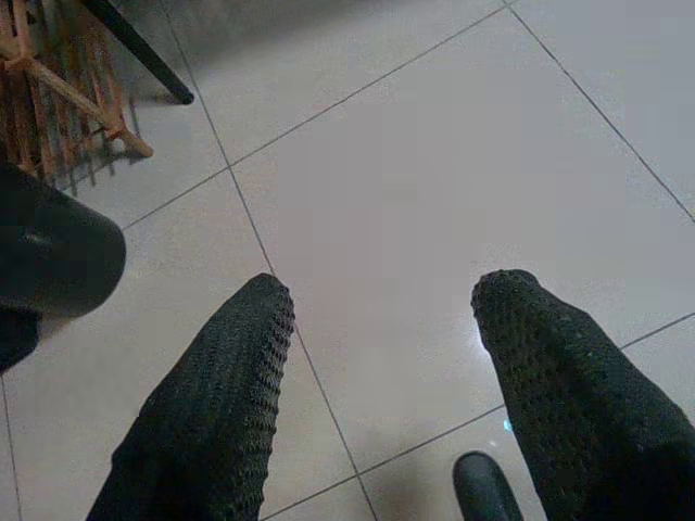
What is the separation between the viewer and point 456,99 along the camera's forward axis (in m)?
0.733

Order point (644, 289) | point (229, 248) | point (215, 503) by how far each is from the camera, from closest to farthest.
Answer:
point (215, 503), point (644, 289), point (229, 248)

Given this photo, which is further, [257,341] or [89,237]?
[89,237]

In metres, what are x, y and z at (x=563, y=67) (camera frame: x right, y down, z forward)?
(0.339, -0.306, 0.700)

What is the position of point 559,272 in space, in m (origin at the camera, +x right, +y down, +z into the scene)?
(0.290, 0.019, 0.610)

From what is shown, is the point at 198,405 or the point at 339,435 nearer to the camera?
the point at 198,405

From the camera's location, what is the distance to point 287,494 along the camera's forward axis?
62.1 cm

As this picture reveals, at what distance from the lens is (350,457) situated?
61.6 cm

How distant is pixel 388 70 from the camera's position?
2.573 feet

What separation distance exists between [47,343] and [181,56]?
63.0cm

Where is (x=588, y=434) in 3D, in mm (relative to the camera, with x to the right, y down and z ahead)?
(33, 25, 61)

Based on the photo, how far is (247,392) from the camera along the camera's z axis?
68 millimetres

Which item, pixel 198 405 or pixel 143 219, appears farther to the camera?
pixel 143 219

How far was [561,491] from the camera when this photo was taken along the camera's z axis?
0.217 feet

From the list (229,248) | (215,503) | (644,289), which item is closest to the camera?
(215,503)

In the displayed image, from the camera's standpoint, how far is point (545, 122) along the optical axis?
683 millimetres

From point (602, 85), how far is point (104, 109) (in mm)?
854

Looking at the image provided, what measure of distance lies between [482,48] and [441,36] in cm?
7.8

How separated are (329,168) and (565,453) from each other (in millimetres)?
718

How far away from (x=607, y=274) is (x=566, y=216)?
97mm

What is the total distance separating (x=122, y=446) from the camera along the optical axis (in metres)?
0.060

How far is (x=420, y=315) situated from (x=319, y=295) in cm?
16.1

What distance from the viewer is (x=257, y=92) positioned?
84.2cm
